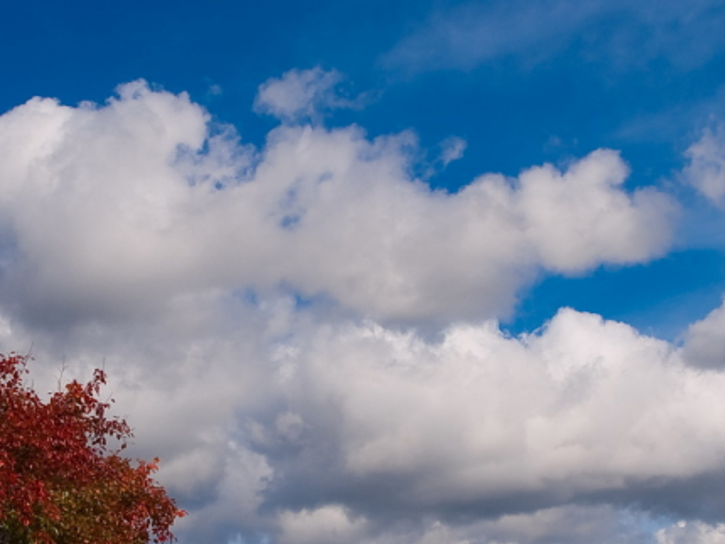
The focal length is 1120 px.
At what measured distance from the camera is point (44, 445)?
14.2 meters

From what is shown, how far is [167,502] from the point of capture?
15902 millimetres

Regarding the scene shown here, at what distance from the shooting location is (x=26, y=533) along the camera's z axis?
44.1 feet

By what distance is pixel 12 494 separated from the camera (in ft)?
43.4

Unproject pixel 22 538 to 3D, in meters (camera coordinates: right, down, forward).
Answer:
(-4.24, 3.33, 13.62)

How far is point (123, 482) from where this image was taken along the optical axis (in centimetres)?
1526

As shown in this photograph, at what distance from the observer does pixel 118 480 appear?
50.0 ft

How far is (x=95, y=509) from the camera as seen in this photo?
48.2 feet

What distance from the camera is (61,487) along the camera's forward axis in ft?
47.5

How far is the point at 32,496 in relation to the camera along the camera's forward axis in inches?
523

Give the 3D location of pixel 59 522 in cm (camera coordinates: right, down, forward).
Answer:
(-381, 317, 1374)
